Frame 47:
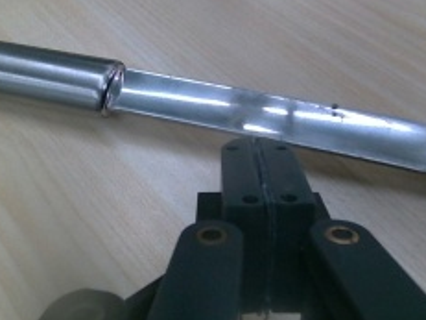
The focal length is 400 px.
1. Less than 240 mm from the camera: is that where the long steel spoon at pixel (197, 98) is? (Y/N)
Y
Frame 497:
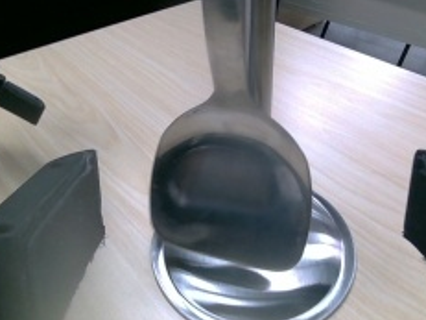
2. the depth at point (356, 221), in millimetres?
Maybe 307 mm.
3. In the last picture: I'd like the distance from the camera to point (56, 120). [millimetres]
Roughly 433 mm.
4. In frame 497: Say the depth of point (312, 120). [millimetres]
411 mm.
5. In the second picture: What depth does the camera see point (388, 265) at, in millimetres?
It's roughly 275 mm from the lens.
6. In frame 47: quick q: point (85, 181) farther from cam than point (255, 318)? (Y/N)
Y
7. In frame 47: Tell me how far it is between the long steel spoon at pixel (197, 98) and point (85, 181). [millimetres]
Roughly 51 mm in a straight line.
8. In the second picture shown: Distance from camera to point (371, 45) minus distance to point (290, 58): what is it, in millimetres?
Estimated 1540 mm.
